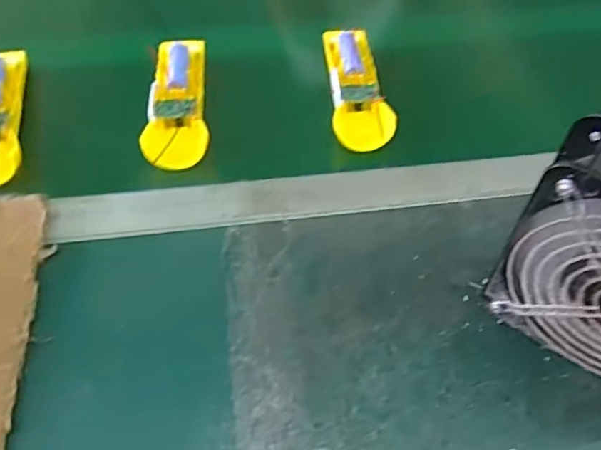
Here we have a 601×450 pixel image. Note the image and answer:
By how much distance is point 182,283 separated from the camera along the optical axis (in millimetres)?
397

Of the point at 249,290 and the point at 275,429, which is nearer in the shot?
the point at 275,429

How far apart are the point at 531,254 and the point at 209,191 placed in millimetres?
244

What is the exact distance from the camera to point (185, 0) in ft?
3.597

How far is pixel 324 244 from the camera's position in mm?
414

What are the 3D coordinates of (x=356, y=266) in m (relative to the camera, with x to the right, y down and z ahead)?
(0.041, 0.030, 0.403)

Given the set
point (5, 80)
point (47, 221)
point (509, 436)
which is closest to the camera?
point (509, 436)

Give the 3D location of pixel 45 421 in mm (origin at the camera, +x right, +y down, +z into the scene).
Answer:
(-151, 117, 340)

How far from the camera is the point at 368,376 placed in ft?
1.164

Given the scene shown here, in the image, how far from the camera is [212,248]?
0.412 meters

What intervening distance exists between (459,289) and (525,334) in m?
0.054

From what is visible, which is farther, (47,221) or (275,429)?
(47,221)

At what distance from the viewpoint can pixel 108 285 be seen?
394mm

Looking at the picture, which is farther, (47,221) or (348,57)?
(348,57)

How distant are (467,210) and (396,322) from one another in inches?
4.57

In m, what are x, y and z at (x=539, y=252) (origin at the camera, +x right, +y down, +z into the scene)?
(0.137, 0.016, 0.311)

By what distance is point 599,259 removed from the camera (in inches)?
11.14

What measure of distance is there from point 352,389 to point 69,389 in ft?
0.574

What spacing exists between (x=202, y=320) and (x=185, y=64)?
0.847 feet

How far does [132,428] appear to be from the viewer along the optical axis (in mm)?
341

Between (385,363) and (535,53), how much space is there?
1028 millimetres

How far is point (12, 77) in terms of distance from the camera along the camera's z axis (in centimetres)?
52.1

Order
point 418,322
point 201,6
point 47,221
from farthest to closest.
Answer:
point 201,6
point 47,221
point 418,322
